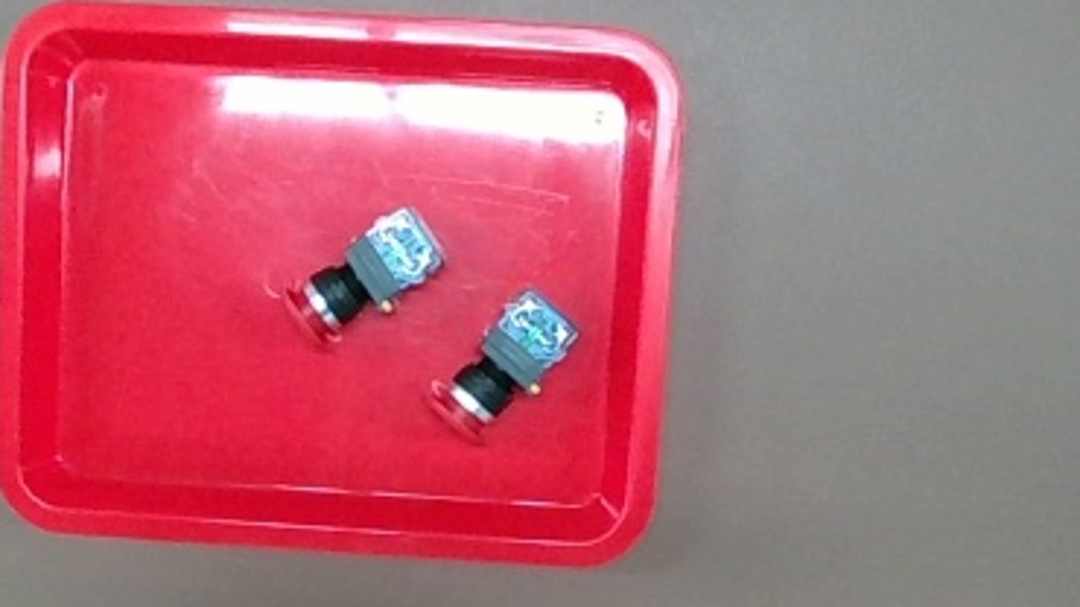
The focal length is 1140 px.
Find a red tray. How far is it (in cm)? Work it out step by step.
Position in the image: (194, 156)
Opposite edges: (315, 546), (346, 16)
Size in pixels = sqrt((346 - 315)**2 + (546 - 16)**2) = 531 px
Physical size ~ 26.0 cm
Depth = focal length * physical size / size in pixels = 1140 * 26.0 / 531 = 55.8 cm
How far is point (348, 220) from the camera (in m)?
0.58
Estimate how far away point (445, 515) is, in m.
0.58
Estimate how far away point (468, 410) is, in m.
0.55
